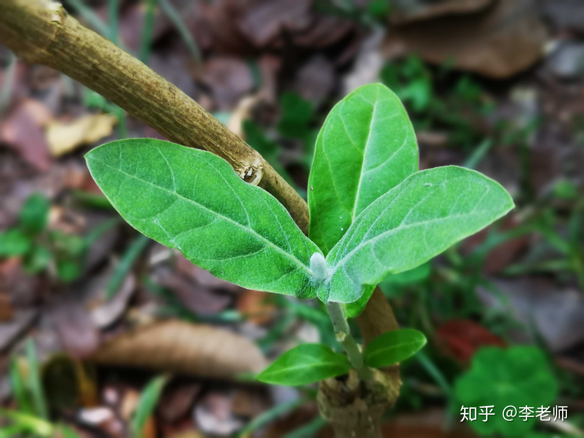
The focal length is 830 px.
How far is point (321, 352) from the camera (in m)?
0.215
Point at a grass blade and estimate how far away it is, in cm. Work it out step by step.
Location: (35, 381)
Edge pixels: (28, 338), (43, 418)
Apparent size = √((43 - 28)² + (418 - 338)²) = 81 px
Real size ≈ 4.5 cm
Distance = focal length × real size / apparent size = 830 × 4.5 / 81 = 46.1 cm
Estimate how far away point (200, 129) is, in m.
0.188
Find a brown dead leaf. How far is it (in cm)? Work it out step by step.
Location: (183, 350)
Edge pixels: (102, 346), (263, 357)
Apparent size = √((263 - 102)² + (357 - 346)²) = 161 px
Real size ≈ 9.0 cm
Distance = focal length × real size / apparent size = 830 × 9.0 / 161 = 46.4 cm
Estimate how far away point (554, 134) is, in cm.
55.7
